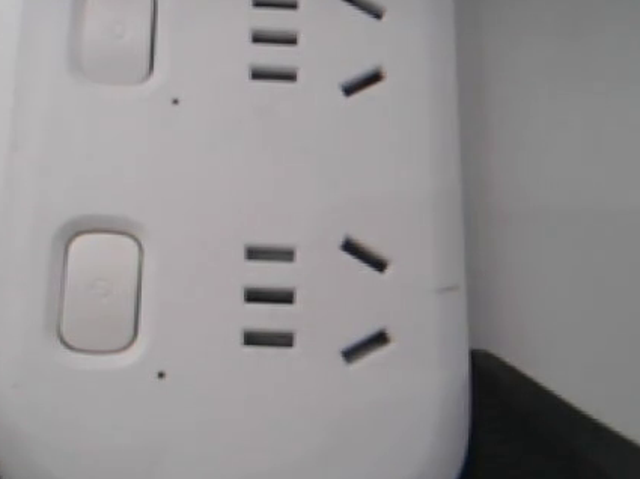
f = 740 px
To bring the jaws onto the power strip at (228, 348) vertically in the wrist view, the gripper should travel 2.2 centimeters up.
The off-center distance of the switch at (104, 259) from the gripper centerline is 1.8 centimeters to the left.
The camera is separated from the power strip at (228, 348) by 10.2 centimeters.
